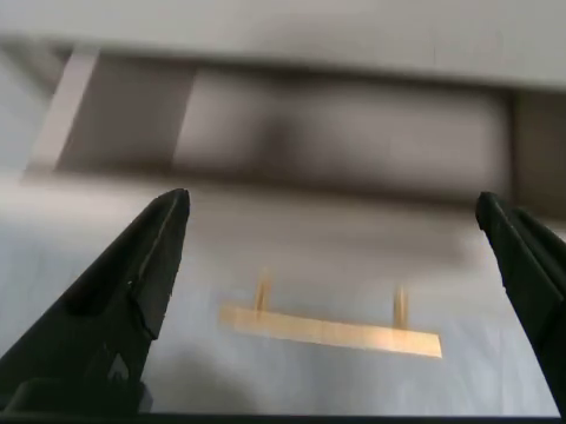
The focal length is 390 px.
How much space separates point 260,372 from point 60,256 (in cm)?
43.0

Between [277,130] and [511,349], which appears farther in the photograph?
[511,349]

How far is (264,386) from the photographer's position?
0.643 metres

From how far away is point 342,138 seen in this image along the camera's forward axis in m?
0.374

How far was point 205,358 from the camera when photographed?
2.179 ft

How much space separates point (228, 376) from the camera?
65.1 centimetres

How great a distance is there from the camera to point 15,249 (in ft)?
2.492

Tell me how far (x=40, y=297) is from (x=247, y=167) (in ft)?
1.855

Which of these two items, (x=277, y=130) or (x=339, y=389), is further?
(x=339, y=389)

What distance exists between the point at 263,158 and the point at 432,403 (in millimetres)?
500

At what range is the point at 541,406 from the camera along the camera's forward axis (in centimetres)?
58.7

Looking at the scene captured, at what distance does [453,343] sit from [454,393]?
0.079 meters

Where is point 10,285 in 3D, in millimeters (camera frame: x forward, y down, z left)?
(739, 136, 501)

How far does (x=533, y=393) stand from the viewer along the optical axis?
599 mm

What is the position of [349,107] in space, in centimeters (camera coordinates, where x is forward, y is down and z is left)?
(38.0, -10.4, -6.6)

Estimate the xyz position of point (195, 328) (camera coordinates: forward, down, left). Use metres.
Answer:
(0.679, 0.202, 0.151)

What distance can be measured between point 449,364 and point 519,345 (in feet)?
0.403

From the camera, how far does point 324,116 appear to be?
382mm

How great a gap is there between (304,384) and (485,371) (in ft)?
0.978

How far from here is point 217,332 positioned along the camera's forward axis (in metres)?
0.673
